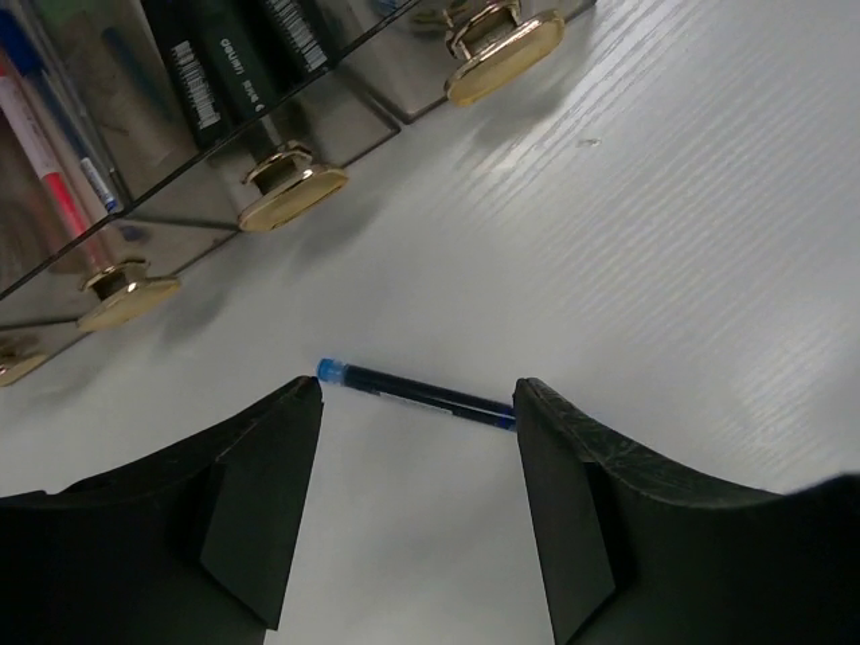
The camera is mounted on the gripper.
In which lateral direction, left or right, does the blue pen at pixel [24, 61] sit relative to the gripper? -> left
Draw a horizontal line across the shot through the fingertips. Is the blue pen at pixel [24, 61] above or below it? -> above
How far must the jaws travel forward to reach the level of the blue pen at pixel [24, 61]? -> roughly 153 millimetres
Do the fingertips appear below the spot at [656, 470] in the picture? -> no
